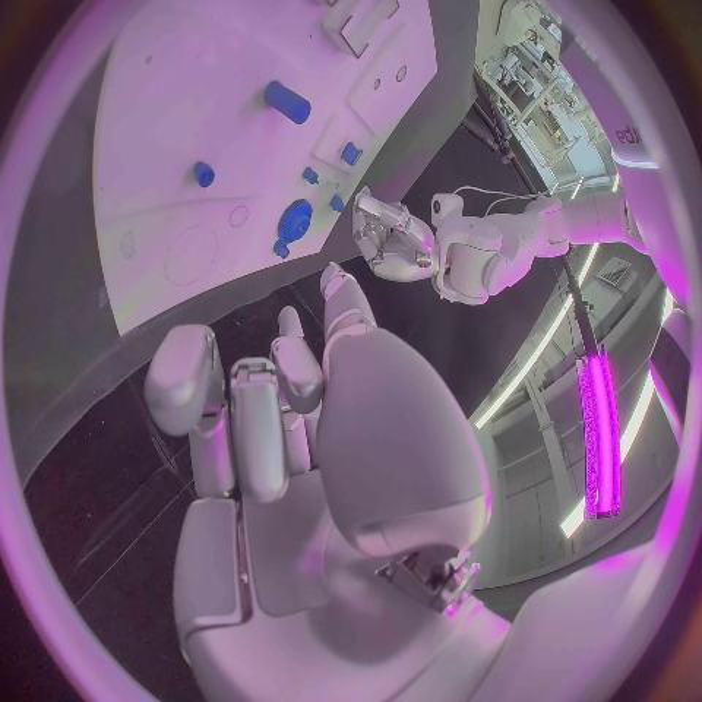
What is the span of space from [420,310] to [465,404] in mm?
557

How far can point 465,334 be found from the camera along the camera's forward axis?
96.6 centimetres

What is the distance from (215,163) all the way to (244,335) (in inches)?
24.99

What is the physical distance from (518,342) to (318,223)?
1.27m

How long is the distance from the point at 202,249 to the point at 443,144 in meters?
0.77

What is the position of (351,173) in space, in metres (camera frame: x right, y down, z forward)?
(0.013, -0.240, 0.283)

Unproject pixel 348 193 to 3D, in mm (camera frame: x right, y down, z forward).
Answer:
(9, -244, 338)

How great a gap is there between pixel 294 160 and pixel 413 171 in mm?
506

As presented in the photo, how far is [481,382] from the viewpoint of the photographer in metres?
1.01

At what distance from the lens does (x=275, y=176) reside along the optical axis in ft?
0.59

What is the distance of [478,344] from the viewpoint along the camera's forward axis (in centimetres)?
96.5

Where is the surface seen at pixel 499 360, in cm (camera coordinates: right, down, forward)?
(93.1, 5.0, 96.5)

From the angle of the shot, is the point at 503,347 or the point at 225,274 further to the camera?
the point at 503,347

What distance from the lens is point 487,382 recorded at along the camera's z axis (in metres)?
1.01

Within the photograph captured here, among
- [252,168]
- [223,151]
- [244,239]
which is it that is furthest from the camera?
[244,239]

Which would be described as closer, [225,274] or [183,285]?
[183,285]

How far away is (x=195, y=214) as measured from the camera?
0.13 meters

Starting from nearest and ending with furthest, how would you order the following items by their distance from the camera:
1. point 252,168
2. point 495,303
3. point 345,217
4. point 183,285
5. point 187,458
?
point 252,168 < point 183,285 < point 345,217 < point 187,458 < point 495,303

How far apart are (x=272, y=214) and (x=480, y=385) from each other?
49.26 inches

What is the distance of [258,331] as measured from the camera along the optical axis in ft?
2.33

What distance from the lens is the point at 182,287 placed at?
0.17m

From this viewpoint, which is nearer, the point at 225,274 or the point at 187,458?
the point at 225,274

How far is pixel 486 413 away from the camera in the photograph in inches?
68.52
